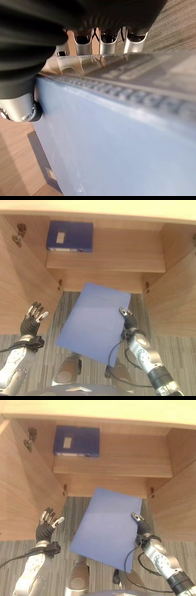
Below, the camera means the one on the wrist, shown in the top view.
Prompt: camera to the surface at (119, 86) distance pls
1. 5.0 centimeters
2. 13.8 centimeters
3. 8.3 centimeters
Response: 1

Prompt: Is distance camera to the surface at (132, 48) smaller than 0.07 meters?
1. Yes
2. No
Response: 2

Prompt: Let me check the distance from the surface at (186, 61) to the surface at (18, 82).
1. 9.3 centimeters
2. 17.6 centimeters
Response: 1

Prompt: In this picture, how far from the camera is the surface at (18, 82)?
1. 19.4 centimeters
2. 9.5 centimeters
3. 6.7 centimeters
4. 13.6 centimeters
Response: 3

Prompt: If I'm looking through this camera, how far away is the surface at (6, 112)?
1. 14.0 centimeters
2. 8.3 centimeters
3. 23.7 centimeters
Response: 2

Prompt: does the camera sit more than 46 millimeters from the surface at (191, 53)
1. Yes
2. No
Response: 1

